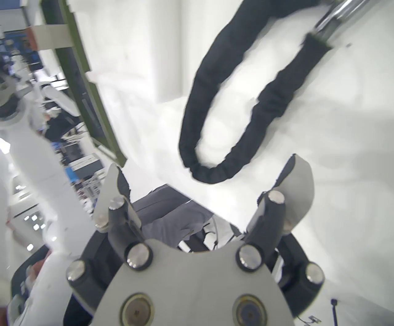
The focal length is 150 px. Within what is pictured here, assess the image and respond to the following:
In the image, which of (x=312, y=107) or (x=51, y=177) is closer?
(x=312, y=107)

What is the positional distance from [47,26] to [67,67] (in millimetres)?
265

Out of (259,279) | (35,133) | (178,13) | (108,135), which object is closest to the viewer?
(259,279)

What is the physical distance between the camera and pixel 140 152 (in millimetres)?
438

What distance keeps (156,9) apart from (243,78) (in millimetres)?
120

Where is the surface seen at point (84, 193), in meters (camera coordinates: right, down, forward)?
(-3.664, 1.197, 4.717)

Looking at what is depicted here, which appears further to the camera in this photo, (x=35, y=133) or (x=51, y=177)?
(x=51, y=177)

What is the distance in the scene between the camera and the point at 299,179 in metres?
0.085

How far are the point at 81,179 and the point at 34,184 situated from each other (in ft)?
18.431

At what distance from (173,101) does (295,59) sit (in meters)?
0.175

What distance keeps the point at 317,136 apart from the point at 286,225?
112mm

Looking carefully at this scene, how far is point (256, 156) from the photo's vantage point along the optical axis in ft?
0.635

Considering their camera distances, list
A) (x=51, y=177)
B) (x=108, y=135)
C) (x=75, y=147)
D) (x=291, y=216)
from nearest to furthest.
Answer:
(x=291, y=216)
(x=51, y=177)
(x=108, y=135)
(x=75, y=147)

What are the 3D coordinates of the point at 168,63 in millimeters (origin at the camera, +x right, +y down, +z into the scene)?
(-35, -121, 187)

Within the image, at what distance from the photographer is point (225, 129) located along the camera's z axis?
0.207m

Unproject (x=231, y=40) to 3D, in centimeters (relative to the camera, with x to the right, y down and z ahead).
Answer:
(3.5, -11.5, 14.0)

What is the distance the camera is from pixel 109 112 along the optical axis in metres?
0.454

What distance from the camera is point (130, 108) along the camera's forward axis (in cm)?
35.3

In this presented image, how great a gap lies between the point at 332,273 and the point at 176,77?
0.369m

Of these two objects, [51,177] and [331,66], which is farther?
[51,177]

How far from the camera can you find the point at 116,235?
0.067m

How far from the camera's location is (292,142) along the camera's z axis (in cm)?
15.7

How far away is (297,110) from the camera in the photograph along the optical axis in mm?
141
